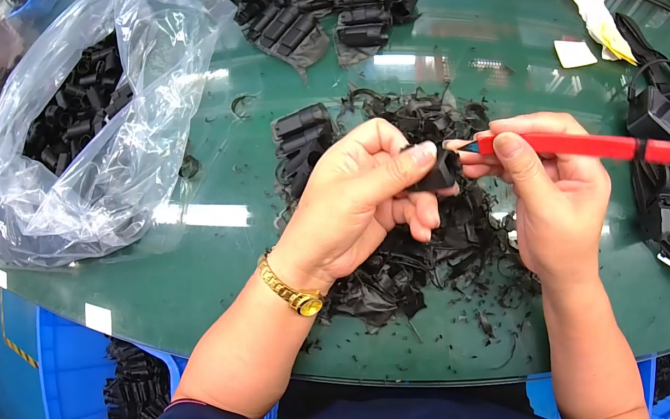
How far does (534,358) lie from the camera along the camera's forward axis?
0.275 m

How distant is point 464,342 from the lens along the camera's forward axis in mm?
295

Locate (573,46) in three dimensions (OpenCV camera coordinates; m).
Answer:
(0.307, -0.223, 0.324)

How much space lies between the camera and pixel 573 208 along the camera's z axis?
166 mm

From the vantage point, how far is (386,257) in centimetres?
30.2

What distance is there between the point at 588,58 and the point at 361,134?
0.346m

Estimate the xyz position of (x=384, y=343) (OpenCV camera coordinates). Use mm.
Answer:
(46, 131, 310)

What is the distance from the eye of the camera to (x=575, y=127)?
0.520ft

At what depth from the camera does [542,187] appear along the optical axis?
0.565ft

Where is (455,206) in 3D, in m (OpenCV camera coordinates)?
(0.117, -0.003, 0.313)

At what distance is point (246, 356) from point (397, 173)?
0.183 m

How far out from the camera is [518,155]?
0.580 ft

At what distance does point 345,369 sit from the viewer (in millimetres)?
310

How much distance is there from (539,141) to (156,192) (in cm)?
40.9

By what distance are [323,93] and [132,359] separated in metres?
0.786

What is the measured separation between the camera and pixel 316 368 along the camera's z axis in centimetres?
31.6

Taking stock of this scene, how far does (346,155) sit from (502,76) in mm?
617
